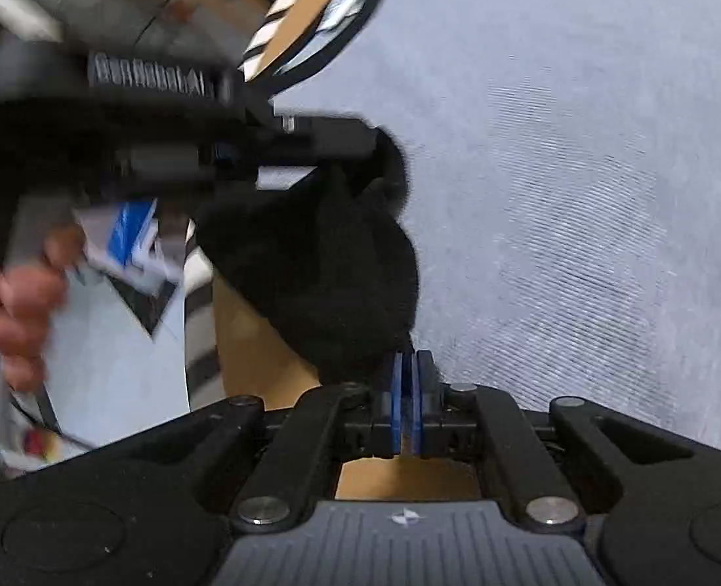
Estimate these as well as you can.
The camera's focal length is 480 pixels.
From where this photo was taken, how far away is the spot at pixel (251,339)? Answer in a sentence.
The z-distance from the camera to the spot at pixel (251,339) is 21.2 cm.

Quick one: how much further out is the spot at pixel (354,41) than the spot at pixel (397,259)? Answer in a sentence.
The depth of the spot at pixel (354,41) minus the depth of the spot at pixel (397,259) comes out to 8.8 cm.

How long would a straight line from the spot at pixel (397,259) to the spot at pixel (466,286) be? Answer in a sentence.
The distance of the spot at pixel (397,259) from the spot at pixel (466,286) is about 2.9 cm.

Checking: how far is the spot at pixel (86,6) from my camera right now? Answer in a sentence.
Looking through the camera, the spot at pixel (86,6) is about 151.1 cm away.

